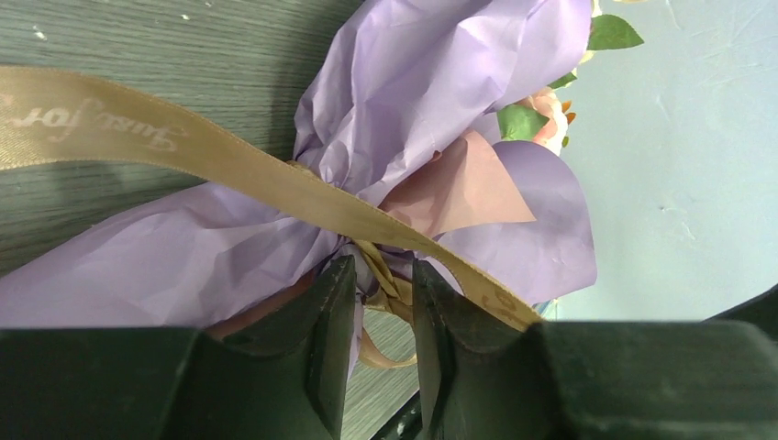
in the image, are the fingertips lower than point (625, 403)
No.
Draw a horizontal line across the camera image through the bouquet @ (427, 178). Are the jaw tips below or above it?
In the camera image, the jaw tips are below the bouquet @ (427, 178).
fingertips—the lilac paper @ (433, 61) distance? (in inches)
I'd put it at 3.3 in.
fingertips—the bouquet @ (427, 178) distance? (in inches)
I'd put it at 1.6 in.
